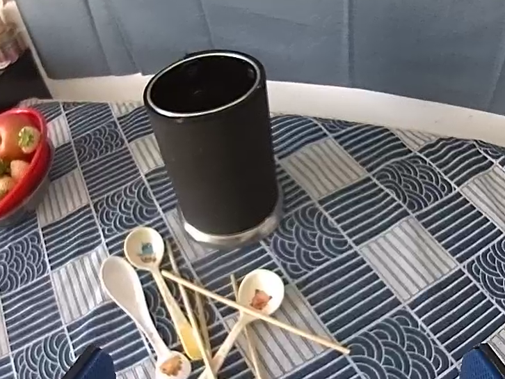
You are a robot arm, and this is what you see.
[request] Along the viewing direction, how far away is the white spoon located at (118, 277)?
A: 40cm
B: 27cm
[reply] A
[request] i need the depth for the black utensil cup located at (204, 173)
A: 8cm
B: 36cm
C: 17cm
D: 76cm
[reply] B
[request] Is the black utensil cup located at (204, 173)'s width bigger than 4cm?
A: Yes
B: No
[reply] A
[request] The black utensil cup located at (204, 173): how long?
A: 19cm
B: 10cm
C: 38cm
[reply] A
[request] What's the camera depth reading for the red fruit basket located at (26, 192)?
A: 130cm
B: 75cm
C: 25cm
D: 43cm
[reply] D
